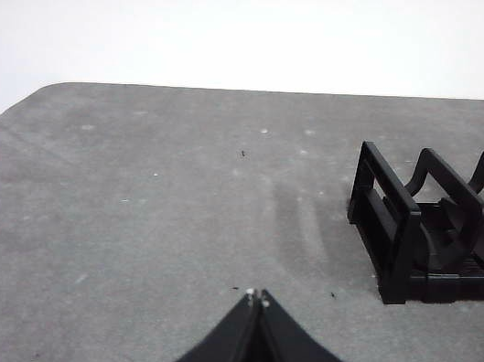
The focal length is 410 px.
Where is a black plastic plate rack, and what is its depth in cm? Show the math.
Position in the image: (458, 247)
Opposite edges: (445, 162), (445, 302)
Span in the image = 302 - 162 = 140 px
Actual span: about 10.9 cm
Depth = focal length * actual span / span in the image = 410 * 10.9 / 140 = 31.9 cm
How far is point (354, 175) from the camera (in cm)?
48.1
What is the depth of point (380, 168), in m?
0.33
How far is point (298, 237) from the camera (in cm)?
37.0
